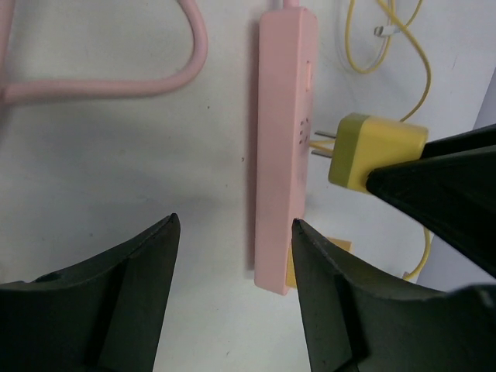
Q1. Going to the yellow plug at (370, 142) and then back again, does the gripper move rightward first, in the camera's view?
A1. yes

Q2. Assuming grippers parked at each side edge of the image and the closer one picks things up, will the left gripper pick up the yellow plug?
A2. no

